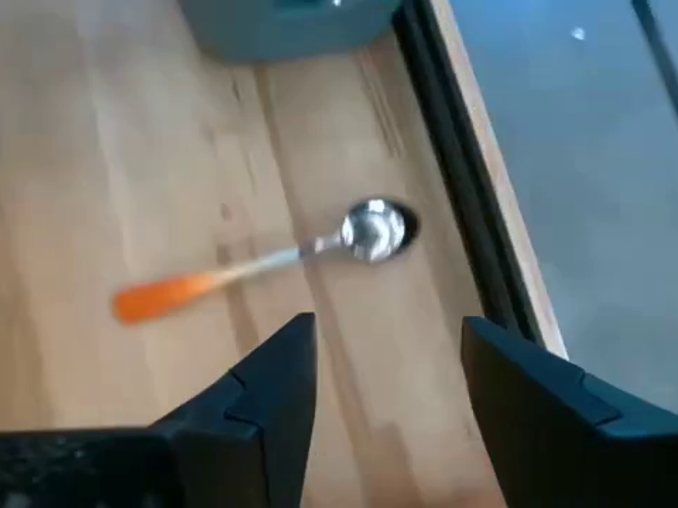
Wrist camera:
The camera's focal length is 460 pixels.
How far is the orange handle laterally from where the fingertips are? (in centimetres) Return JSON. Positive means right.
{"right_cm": -11.2}
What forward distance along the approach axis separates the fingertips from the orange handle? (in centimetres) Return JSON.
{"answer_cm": 10.9}
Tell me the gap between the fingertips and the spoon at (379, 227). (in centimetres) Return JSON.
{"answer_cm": 15.4}
